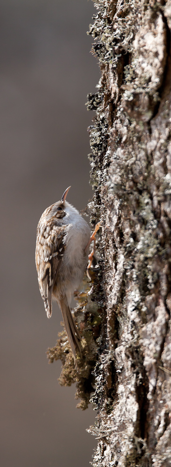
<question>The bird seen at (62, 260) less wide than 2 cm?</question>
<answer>No</answer>
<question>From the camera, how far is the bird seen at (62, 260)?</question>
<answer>33.1 cm</answer>
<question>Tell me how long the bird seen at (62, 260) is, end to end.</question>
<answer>12.0 cm</answer>
